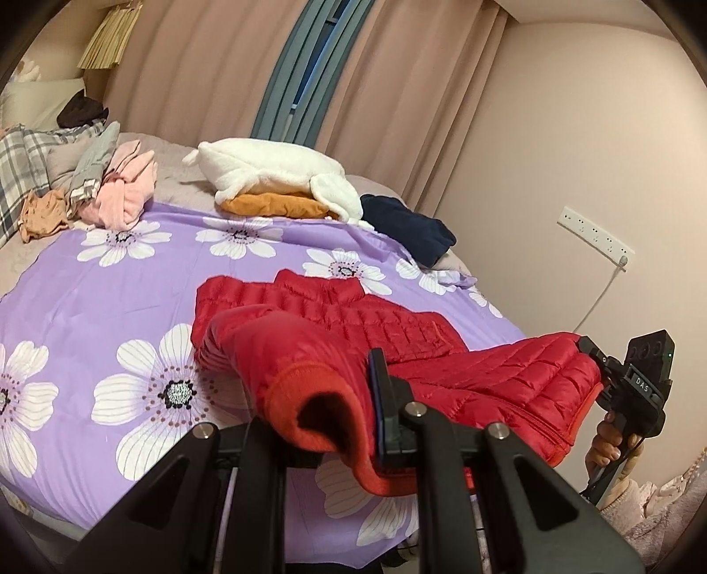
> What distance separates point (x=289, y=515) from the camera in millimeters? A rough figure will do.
In this image, the depth of point (x=289, y=515) is roughly 198 millimeters.
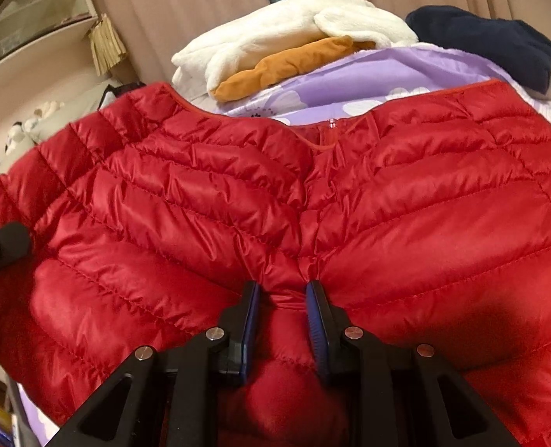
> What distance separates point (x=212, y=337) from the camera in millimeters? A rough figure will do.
In this image, the depth of point (x=212, y=337) is roughly 73 millimeters.
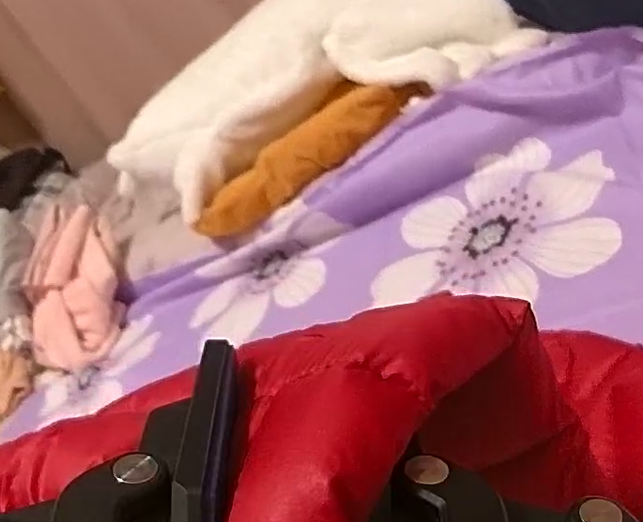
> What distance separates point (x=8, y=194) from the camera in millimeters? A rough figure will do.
In this image, the depth of point (x=8, y=194) is roughly 1460 millimeters.
